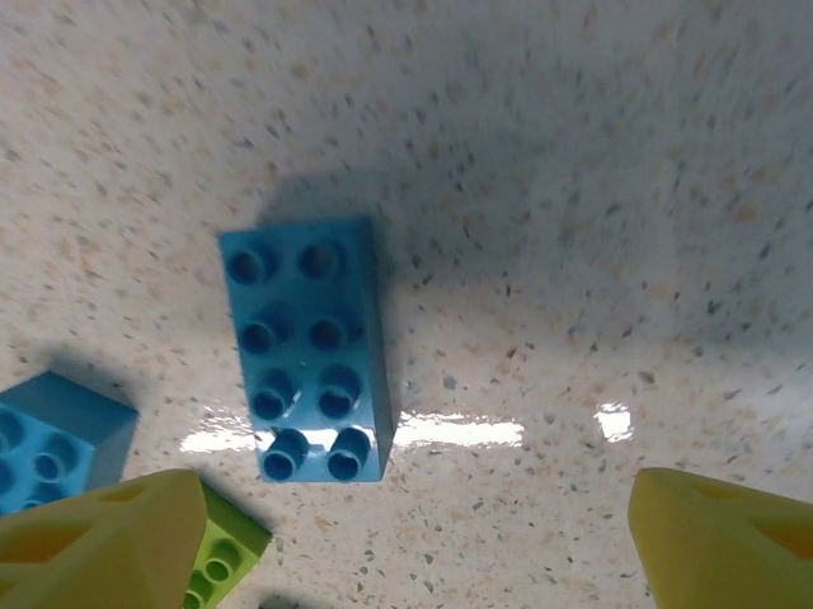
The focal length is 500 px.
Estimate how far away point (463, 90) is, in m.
0.11
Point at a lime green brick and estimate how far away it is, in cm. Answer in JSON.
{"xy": [233, 546], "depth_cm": 14.5}
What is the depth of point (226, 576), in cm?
14.4
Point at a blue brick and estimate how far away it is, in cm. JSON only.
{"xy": [300, 279], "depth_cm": 11.1}
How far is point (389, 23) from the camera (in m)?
0.11
